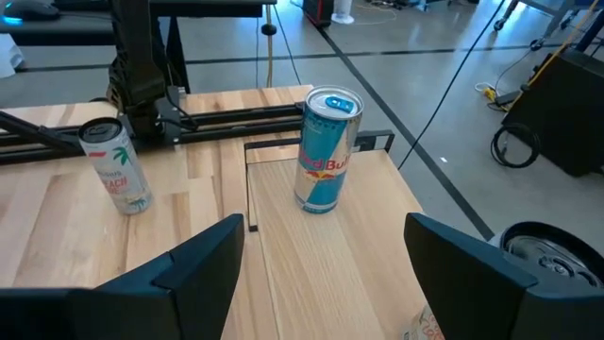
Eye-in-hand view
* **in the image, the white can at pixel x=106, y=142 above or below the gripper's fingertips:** above
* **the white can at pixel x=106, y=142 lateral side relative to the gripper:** left
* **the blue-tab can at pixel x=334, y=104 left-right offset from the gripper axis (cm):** right by 2.1
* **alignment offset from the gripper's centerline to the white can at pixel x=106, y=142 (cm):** left by 26.0 / down by 4.7
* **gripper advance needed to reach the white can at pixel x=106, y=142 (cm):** 28.7
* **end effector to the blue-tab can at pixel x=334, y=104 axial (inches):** 7.1
